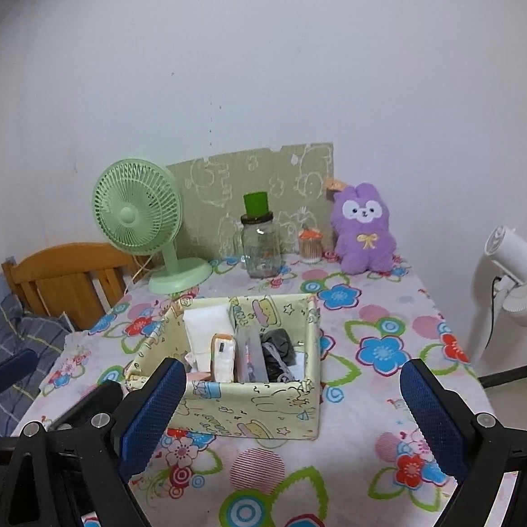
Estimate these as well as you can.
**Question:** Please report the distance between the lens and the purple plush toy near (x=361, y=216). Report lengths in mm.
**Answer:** Approximately 581 millimetres.

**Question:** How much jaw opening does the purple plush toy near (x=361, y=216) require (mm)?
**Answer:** Around 117 millimetres across.

